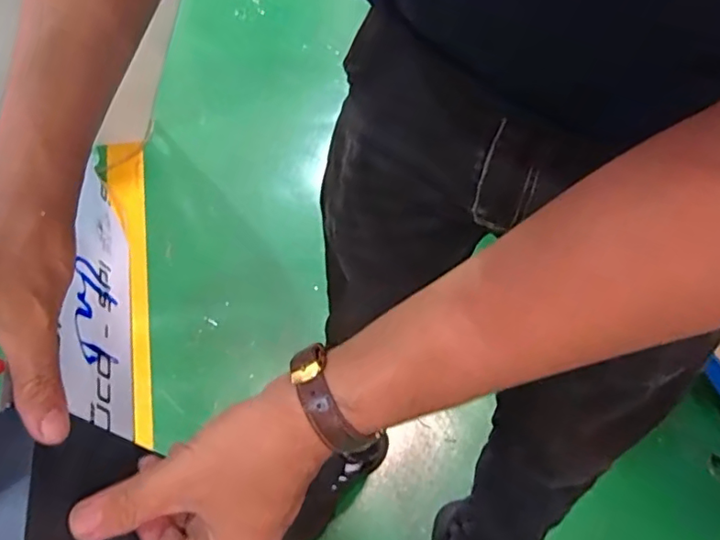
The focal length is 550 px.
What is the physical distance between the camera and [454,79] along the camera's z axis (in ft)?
1.478

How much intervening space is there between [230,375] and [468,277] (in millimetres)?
1010

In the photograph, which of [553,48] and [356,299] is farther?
[356,299]

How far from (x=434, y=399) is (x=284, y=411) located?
0.072m

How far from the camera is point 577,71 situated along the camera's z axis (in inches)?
13.35

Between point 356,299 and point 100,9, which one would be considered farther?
point 356,299

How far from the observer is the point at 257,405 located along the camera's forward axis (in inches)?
11.07

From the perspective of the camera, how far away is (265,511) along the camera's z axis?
0.908ft

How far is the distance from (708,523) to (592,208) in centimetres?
124.1

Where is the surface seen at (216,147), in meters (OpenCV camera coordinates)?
(-0.651, -0.555, 2.382)

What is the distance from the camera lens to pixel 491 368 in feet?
0.827

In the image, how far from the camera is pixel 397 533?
1.062 metres

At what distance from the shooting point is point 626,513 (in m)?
1.214

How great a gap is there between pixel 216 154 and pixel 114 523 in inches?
89.64

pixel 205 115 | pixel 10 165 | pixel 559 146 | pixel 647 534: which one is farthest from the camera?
pixel 205 115

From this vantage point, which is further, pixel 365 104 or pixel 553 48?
pixel 365 104

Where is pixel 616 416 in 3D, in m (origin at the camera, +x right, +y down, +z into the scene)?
(0.262, 0.154, 0.642)

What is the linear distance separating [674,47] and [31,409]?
34.7 cm

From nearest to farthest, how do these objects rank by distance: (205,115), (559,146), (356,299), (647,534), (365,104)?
(559,146) → (365,104) → (356,299) → (647,534) → (205,115)

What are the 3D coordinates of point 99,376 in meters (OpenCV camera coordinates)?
(-0.168, 0.069, 0.331)

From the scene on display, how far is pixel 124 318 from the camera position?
0.388 metres

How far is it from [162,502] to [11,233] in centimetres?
15.6

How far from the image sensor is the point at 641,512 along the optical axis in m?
1.223
